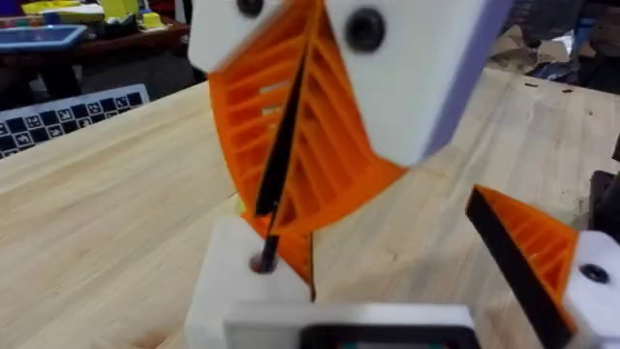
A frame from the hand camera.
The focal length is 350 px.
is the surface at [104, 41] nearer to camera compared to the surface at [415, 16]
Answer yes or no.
no
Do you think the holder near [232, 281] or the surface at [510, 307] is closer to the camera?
holder near [232, 281]
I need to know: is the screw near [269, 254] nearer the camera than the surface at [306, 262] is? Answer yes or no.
yes
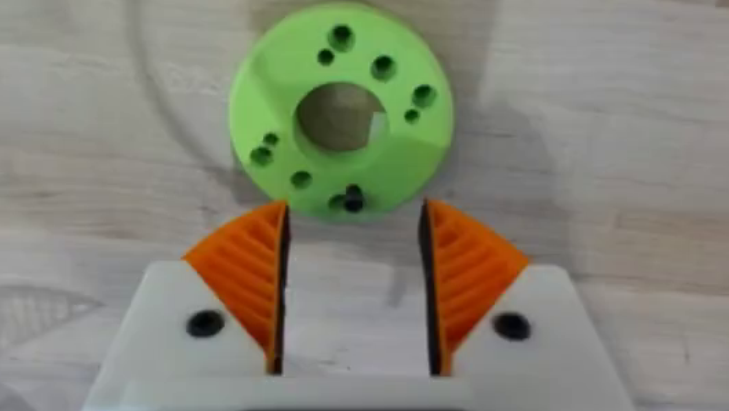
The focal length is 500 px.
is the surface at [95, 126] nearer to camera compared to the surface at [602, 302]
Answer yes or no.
yes
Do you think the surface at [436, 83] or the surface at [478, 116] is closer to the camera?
surface at [436, 83]
